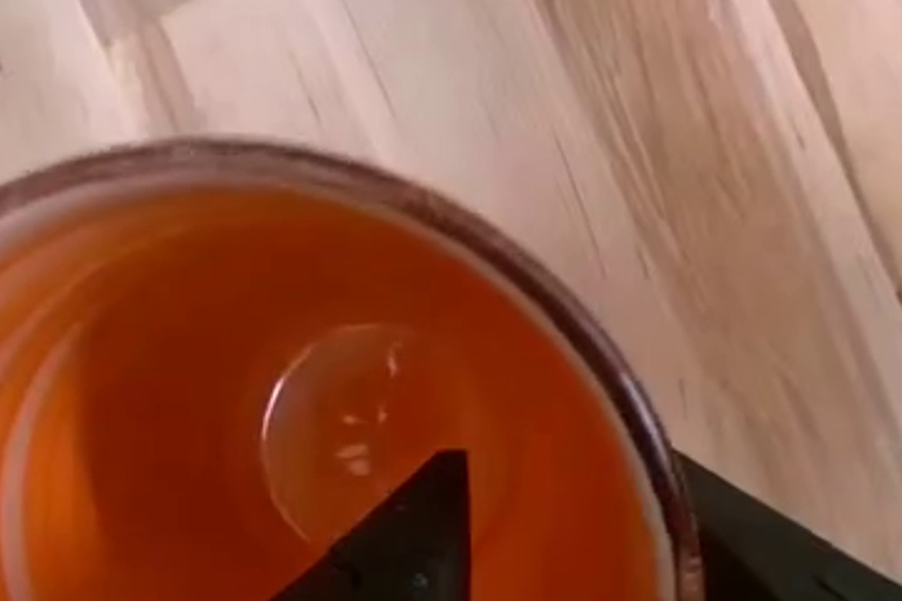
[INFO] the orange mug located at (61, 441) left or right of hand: left
